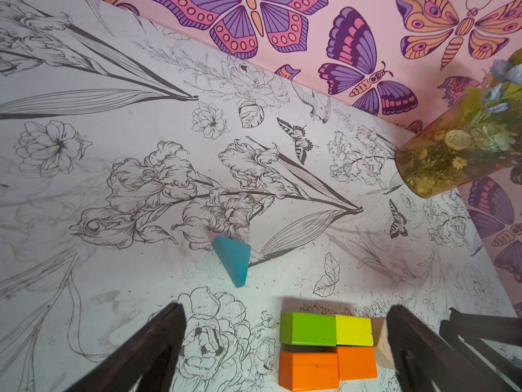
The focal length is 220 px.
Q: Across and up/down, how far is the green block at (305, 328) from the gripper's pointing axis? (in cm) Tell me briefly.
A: Shift 2.0 centimeters right and 15.2 centimeters down.
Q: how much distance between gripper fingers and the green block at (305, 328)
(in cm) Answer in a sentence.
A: Measured at the fingertips, my distance to the green block at (305, 328) is 17.9 centimeters.
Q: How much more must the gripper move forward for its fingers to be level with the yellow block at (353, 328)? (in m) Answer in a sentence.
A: Along the tool axis, the yellow block at (353, 328) sits beyond the tool tip by 0.112 meters.
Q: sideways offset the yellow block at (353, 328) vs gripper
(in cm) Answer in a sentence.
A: The lateral move that lines the hand up with the yellow block at (353, 328) is 8.3 centimeters right.
